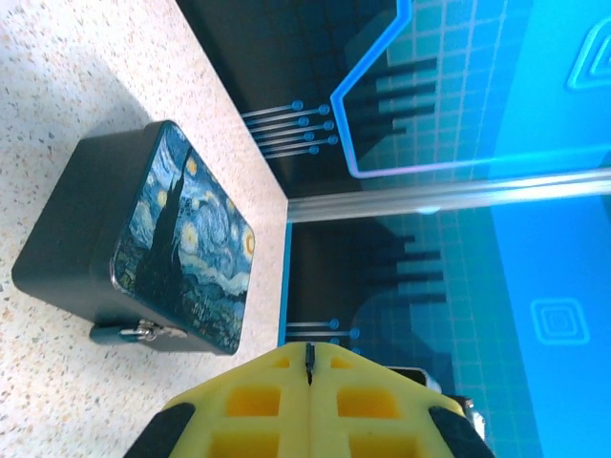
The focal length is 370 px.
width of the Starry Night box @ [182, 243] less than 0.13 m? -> no
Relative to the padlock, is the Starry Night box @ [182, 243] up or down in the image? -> up
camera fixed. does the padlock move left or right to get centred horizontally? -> right
